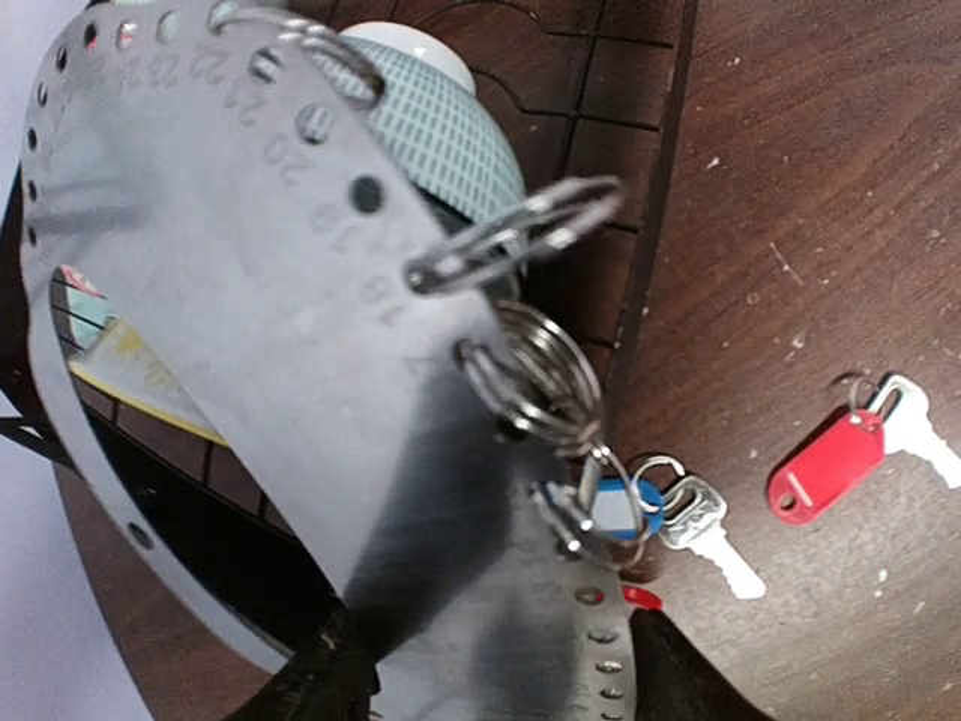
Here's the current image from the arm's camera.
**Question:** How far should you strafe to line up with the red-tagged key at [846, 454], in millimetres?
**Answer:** Right: 115 mm.

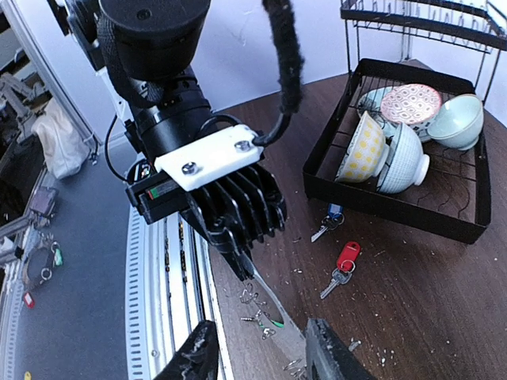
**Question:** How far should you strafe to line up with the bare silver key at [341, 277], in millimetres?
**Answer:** Right: 111 mm.

